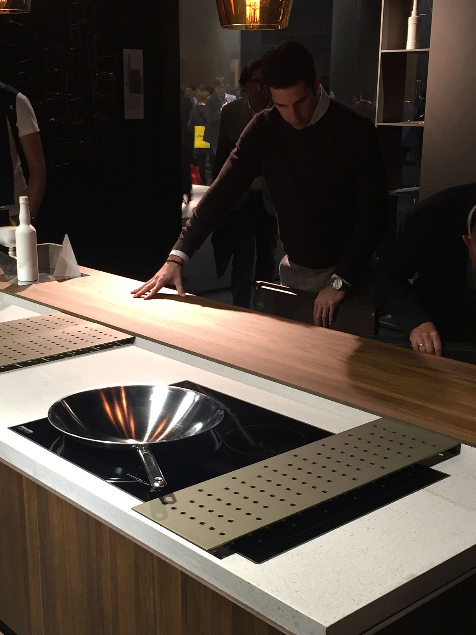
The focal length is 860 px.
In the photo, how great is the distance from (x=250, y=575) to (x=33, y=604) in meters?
0.61

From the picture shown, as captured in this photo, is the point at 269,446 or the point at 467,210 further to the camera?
the point at 467,210

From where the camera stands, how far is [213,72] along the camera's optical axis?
17.1 ft

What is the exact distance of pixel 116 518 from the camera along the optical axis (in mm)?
1268

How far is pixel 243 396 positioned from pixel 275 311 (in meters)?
1.38

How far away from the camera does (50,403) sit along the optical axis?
172 centimetres

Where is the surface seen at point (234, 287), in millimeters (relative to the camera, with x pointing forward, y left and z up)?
(5250, 20, 180)

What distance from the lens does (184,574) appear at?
114 cm

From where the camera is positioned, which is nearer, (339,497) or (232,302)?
(339,497)

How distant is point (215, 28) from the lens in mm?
5143

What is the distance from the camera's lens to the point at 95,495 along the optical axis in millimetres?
1297

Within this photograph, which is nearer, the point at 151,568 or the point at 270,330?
the point at 151,568

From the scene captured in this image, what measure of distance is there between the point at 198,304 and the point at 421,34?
3.48 meters

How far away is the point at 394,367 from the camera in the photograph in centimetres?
196

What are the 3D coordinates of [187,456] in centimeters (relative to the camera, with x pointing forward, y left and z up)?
(145, 9, -24)

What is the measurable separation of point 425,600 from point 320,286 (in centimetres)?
222

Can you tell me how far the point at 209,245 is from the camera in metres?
6.22

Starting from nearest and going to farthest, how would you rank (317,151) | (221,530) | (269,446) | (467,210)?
1. (221,530)
2. (269,446)
3. (467,210)
4. (317,151)

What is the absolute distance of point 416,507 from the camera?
1267 millimetres

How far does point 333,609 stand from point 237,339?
1179 mm

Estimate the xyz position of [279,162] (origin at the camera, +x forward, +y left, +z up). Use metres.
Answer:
(3.16, -0.15, 0.56)

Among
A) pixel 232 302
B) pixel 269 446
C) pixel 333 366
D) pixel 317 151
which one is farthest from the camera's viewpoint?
pixel 232 302

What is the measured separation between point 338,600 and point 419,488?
1.17 feet
